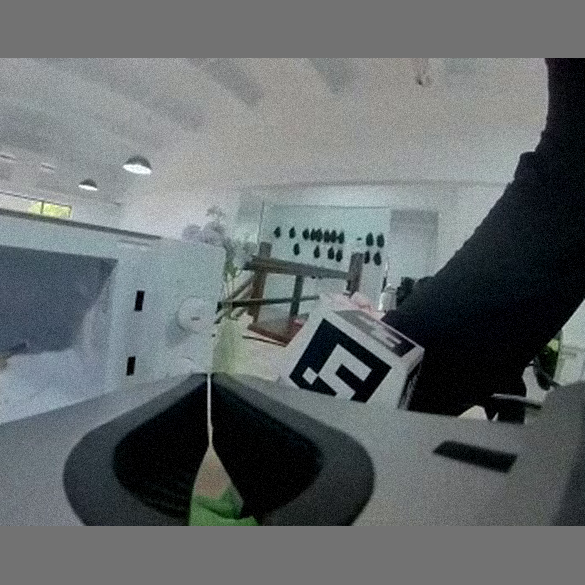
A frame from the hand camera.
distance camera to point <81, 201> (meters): 4.2
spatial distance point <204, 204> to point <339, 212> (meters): 2.6
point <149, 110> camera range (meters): 3.1
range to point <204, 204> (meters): 4.2
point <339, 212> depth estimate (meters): 4.9
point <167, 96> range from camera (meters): 2.9
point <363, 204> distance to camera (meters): 4.7
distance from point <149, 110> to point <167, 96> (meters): 0.5
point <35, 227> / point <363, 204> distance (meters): 5.0
